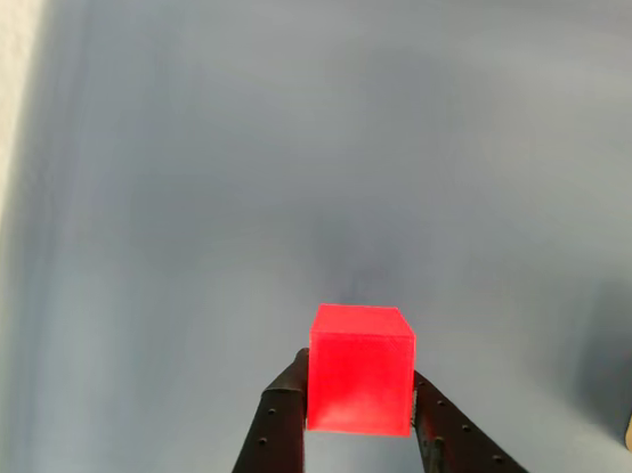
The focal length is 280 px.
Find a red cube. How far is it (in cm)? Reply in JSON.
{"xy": [362, 345], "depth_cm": 9.8}
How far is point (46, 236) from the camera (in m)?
0.169
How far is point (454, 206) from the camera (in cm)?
17.3
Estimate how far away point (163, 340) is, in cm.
18.0
